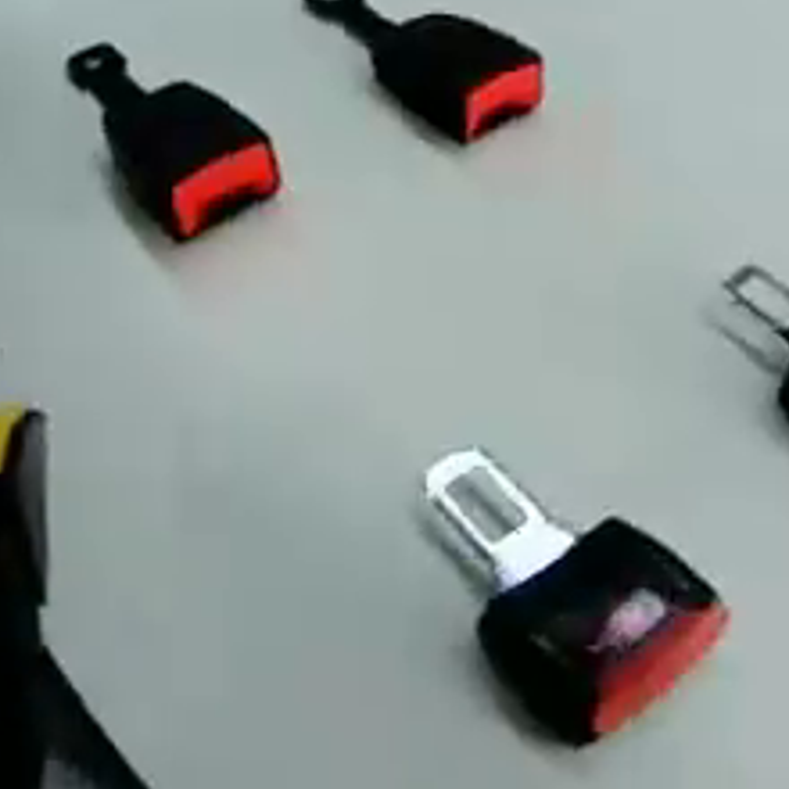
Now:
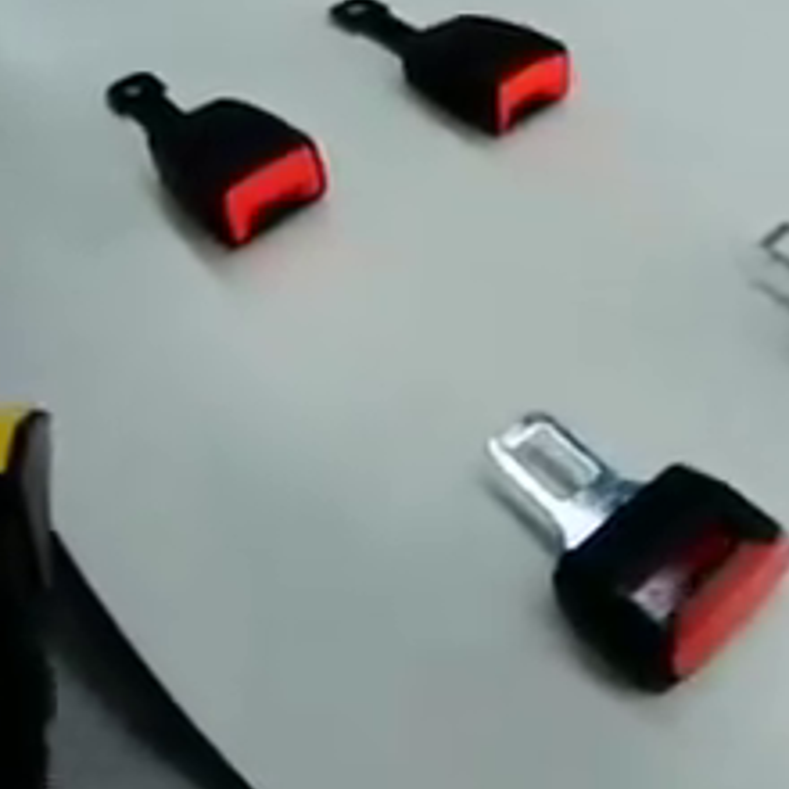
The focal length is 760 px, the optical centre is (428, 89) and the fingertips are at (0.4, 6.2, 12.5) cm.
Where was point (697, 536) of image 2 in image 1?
[628, 593]
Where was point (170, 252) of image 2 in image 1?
[118, 241]
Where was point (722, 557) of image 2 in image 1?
[652, 618]
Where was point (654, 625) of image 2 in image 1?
[578, 681]
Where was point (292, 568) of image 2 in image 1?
[221, 591]
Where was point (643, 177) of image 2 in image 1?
[608, 202]
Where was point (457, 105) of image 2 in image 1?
[424, 109]
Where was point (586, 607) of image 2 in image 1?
[510, 657]
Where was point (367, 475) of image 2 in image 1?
[301, 500]
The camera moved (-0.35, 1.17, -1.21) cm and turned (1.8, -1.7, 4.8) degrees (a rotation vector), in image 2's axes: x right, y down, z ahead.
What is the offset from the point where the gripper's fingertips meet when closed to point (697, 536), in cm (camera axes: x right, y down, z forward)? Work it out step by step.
Match in image 1: (628, 593)
Lens distortion: too large to triangulate
Depth ≈ 15.2 cm
Right of the camera ≈ 6.5 cm
Down from the camera ≈ 10.8 cm
Offset = (right, down, depth) - fingertips = (6.5, 10.8, 15.2) - (0.4, 6.2, 12.5) = (6.1, 4.6, 2.7) cm
Between the fingers? no
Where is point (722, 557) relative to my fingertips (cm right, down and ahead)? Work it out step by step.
Match in image 1: (652, 618)
Lens distortion: too large to triangulate
Depth ≈ 14.6 cm
Right of the camera ≈ 7.0 cm
Down from the camera ≈ 11.2 cm
Offset = (right, down, depth) - fingertips = (7.0, 11.2, 14.6) - (0.4, 6.2, 12.5) = (6.6, 5.0, 2.1) cm
Between the fingers? no
